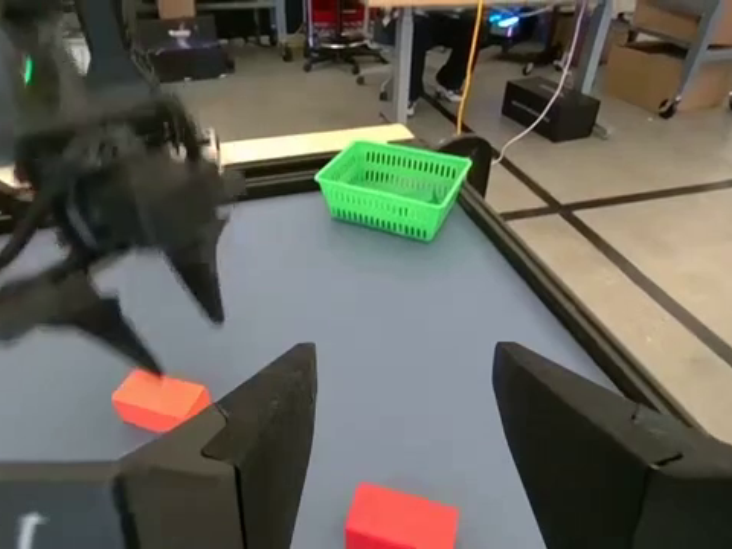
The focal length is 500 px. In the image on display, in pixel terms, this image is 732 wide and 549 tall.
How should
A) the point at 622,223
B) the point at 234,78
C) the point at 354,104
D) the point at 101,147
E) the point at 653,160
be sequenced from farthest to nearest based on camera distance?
the point at 234,78, the point at 354,104, the point at 653,160, the point at 622,223, the point at 101,147

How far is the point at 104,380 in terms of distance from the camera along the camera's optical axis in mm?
384

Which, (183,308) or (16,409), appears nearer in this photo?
(16,409)

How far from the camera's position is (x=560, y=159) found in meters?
2.547

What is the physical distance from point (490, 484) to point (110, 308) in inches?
10.30

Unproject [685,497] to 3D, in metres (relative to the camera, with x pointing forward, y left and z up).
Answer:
(0.053, -0.034, -0.024)

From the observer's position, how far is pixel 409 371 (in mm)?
398

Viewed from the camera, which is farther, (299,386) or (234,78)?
(234,78)

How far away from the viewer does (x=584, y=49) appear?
270.7 cm

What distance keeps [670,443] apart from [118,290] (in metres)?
0.490

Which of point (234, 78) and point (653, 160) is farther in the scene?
point (234, 78)

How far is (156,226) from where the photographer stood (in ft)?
0.842

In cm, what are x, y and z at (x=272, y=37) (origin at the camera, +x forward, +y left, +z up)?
(390.9, 75.1, 189.2)

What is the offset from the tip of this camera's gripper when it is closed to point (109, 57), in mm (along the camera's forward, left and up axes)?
(150, 146, 135)

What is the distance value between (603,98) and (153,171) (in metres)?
3.584

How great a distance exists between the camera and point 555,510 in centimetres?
8.0

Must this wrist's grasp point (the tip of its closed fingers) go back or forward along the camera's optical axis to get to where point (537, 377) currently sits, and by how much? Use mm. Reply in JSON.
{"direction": "back", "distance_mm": 24}

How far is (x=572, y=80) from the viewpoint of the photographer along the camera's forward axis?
9.470 feet

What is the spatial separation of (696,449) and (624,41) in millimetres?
3775

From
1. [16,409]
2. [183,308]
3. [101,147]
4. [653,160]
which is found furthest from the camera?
[653,160]

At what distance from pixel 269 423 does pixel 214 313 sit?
29.5 cm

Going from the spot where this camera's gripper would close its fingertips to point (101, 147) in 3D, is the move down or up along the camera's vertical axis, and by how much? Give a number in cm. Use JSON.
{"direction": "up", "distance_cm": 8.6}

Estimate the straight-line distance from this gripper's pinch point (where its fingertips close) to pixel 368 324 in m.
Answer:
0.330

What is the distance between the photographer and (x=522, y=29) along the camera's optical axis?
348.9 cm

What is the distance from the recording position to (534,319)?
1.462ft

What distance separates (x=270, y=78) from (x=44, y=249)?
3126 millimetres

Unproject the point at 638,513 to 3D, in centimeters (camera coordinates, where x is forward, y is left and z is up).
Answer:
(6.0, -3.3, -2.9)
